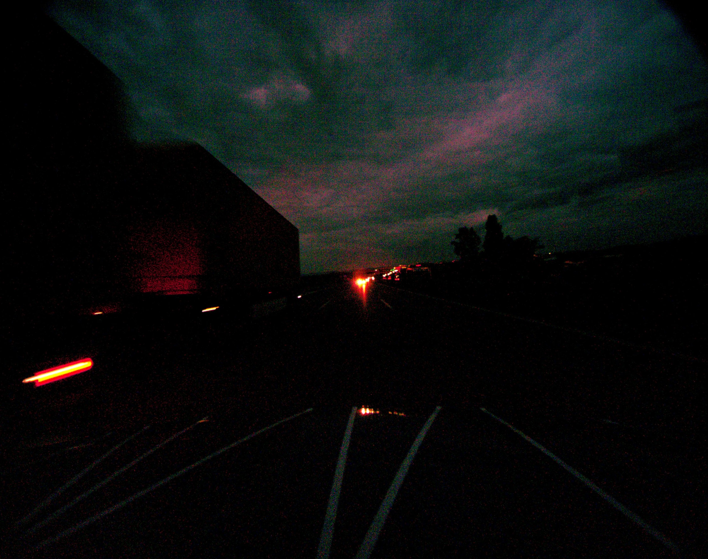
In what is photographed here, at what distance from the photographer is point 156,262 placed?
177 inches

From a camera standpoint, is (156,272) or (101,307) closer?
(101,307)

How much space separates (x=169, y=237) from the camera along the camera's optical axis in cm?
448

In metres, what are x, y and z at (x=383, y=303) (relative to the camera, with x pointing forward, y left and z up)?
(16.61, -1.87, -1.38)

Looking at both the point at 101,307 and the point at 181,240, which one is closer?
the point at 101,307

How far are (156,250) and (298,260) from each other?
23.3 feet

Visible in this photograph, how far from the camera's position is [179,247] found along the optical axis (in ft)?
14.7

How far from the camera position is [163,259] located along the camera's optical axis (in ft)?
14.9

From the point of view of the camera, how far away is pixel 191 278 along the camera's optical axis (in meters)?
4.47

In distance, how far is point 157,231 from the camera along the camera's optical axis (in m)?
4.50

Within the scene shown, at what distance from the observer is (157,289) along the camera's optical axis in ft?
14.7

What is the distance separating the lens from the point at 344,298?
21.4 m

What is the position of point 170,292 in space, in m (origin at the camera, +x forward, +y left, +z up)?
(4.46, 3.31, -0.19)

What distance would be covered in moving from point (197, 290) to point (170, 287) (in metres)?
0.50

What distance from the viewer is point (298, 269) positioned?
11.6 metres

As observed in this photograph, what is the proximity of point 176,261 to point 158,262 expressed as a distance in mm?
337

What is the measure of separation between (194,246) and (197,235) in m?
0.20

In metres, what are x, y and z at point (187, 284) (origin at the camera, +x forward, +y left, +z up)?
(4.48, 3.02, -0.04)

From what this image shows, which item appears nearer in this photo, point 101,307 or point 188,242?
point 101,307

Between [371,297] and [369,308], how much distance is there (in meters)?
6.83

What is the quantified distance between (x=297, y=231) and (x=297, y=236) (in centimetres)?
23
